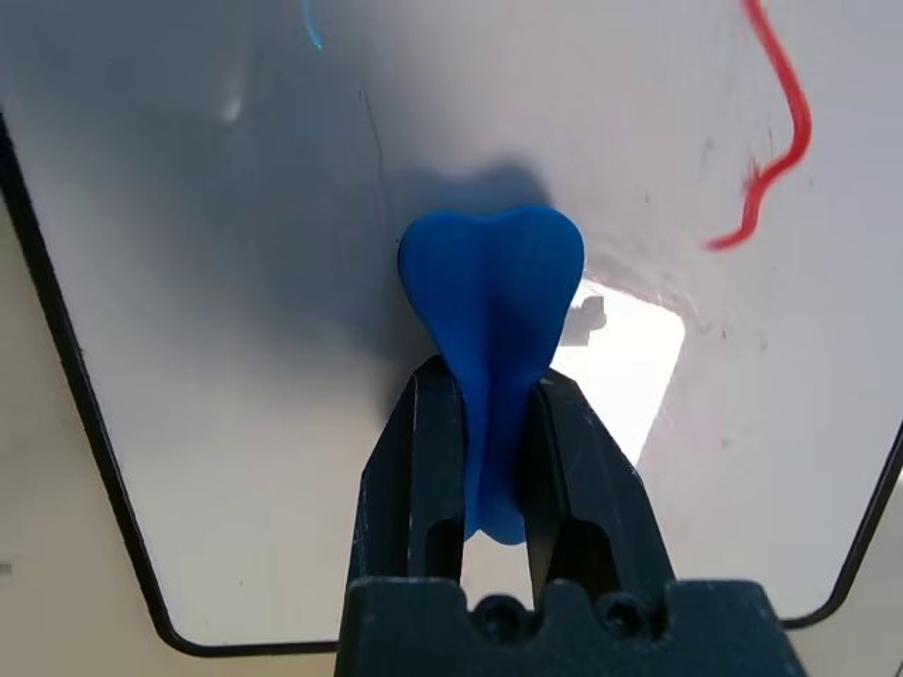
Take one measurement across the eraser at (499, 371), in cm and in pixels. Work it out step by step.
Actual size: about 6.9 cm
Endpoints: (488, 214), (511, 543)
Apparent size = sqrt((511 - 488)^2 + (543 - 214)^2) = 330 px
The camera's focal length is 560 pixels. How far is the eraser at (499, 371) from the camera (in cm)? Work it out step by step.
Distance from the camera = focal length * actual size / apparent size = 560 * 6.9 / 330 = 11.7 cm
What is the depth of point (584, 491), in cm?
8.3
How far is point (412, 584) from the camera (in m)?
0.06
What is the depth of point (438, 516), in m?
0.08
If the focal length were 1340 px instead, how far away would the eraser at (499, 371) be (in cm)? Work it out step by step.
Distance from the camera = focal length * actual size / apparent size = 1340 * 6.9 / 330 = 28.0 cm
